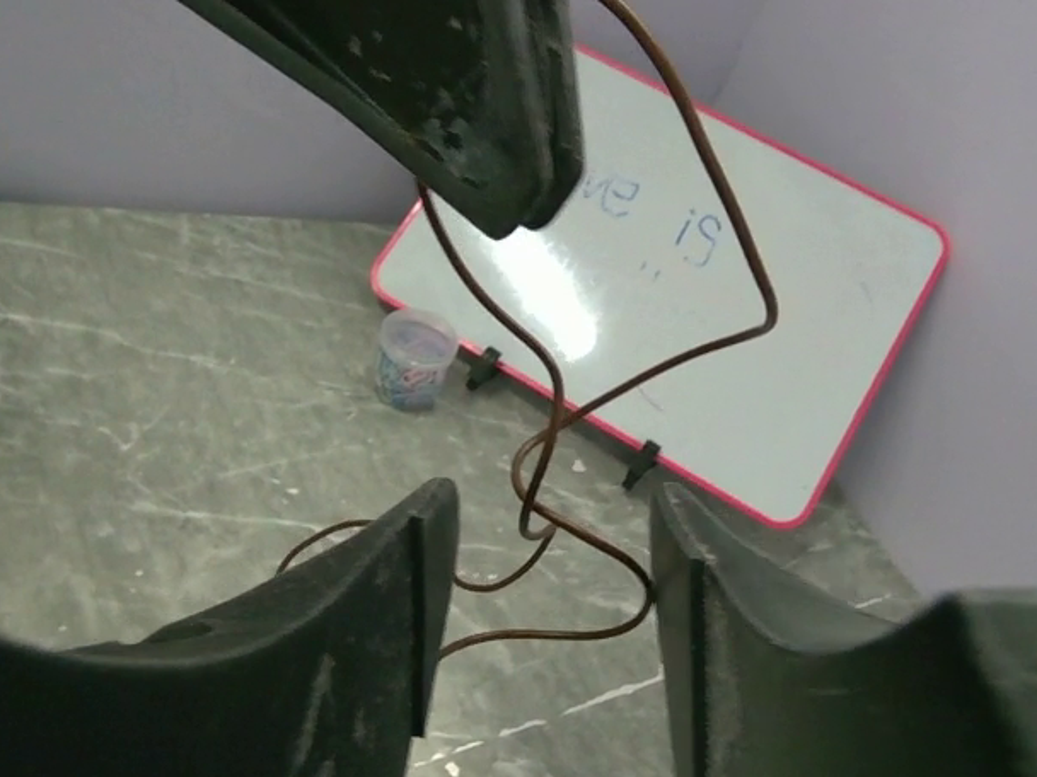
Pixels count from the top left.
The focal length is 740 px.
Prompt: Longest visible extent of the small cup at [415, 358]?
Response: 7.8 cm

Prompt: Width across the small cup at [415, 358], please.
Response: 5.3 cm

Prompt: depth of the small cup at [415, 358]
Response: 55.0 cm

